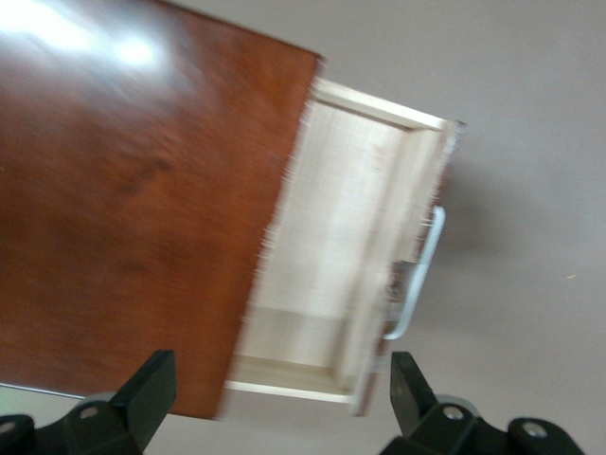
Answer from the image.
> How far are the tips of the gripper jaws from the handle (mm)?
243
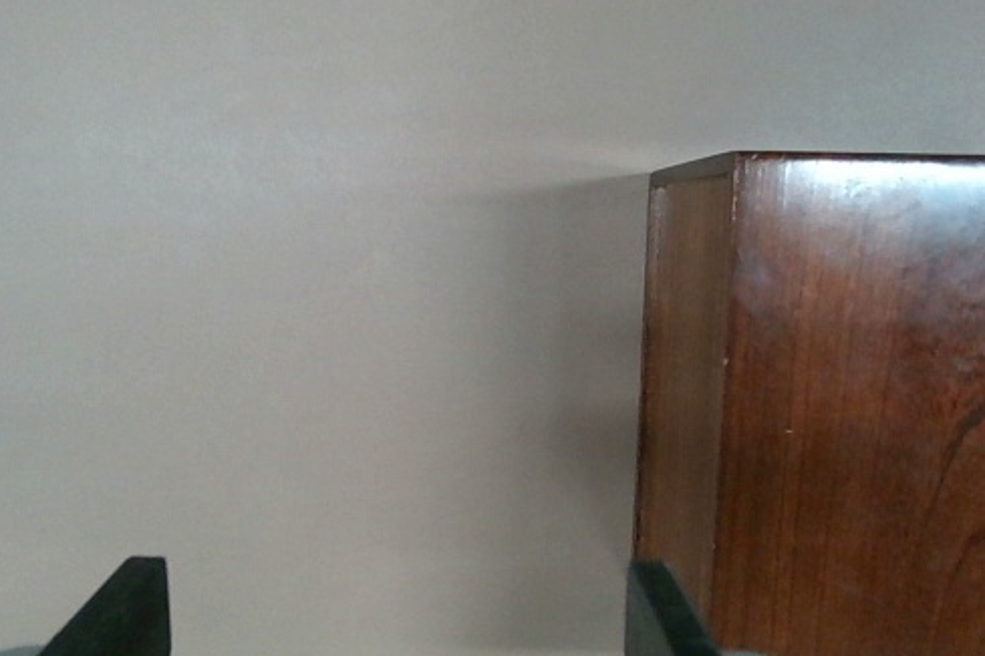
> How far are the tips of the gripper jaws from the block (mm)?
357
